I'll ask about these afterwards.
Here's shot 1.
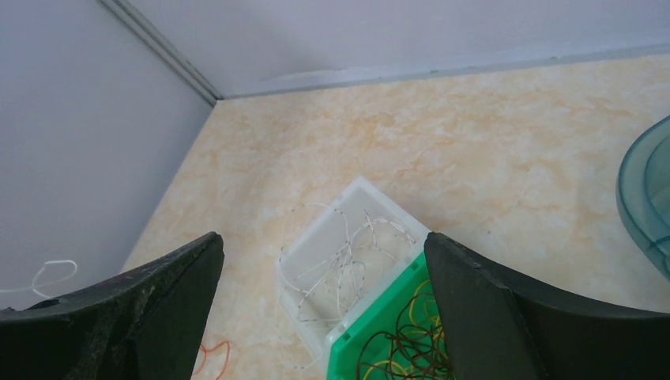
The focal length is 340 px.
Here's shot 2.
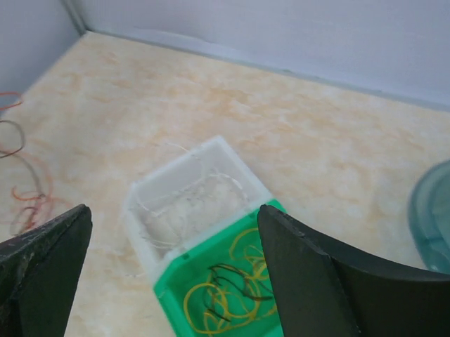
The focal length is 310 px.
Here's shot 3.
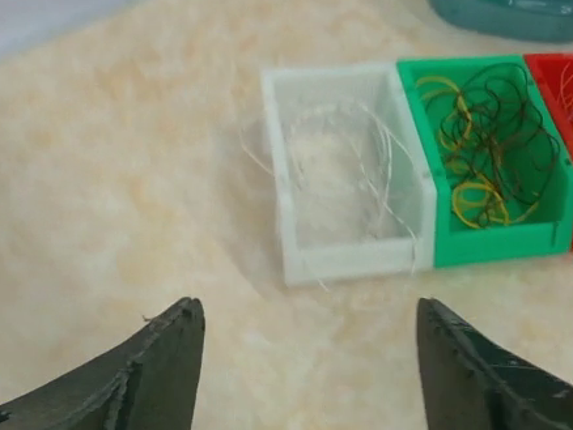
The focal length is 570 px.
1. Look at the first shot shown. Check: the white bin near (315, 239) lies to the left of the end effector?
yes
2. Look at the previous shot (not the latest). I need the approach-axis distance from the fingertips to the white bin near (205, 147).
Close to 21.2 centimeters.
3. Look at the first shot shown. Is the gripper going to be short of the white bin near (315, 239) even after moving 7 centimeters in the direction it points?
yes
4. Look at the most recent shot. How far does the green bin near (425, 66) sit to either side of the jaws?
Best guess: 10.2 centimeters right.
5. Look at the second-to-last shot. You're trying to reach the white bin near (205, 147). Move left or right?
It's right for the white bin near (205, 147).
